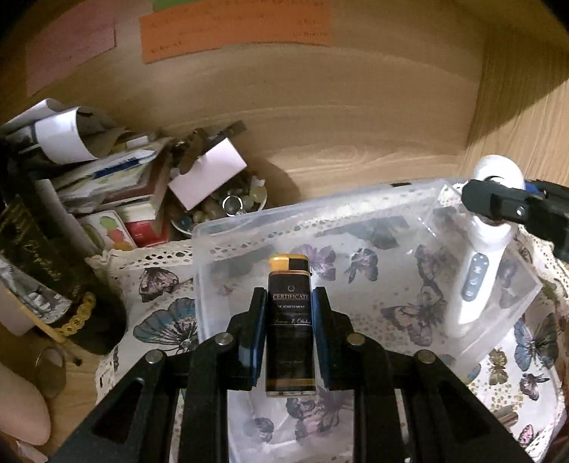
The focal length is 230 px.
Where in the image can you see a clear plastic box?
(230, 234)

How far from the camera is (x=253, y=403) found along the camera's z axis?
0.132 meters

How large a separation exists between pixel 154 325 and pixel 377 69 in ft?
1.219

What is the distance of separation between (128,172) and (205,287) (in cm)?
10.2

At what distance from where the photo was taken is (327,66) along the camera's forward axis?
0.717ft

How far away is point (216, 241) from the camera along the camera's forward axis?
0.171 meters

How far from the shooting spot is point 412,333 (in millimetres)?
165

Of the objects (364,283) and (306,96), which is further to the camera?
(306,96)

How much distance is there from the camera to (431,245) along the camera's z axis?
0.783 ft

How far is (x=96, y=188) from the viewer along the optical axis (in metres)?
0.127

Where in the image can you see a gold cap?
[279, 263]

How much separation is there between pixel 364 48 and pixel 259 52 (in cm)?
12.7

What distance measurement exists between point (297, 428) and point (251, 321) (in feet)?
0.345

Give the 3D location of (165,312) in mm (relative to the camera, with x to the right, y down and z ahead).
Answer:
(-105, 70, 177)

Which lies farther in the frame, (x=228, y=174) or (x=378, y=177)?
(x=378, y=177)

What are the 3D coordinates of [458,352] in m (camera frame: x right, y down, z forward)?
(0.153, 0.106, 0.143)

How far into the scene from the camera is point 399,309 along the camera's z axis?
18.3 centimetres

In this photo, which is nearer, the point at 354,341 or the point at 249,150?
the point at 354,341

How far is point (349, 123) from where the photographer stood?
0.277m
